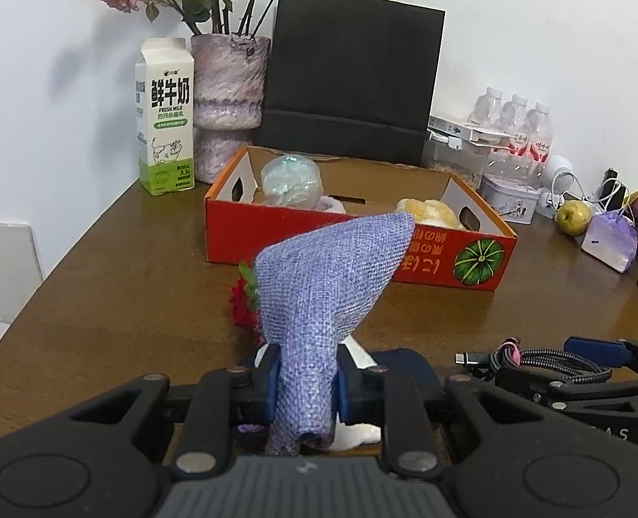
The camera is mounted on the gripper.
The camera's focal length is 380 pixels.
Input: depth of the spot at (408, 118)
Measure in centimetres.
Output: 53.9 cm
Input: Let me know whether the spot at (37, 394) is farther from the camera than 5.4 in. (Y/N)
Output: Y
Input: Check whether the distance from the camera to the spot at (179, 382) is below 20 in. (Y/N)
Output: Y
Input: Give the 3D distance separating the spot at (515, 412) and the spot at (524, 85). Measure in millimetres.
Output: 759 mm
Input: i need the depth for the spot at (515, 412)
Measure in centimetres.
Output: 7.7 cm
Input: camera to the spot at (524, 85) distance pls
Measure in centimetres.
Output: 62.0 cm
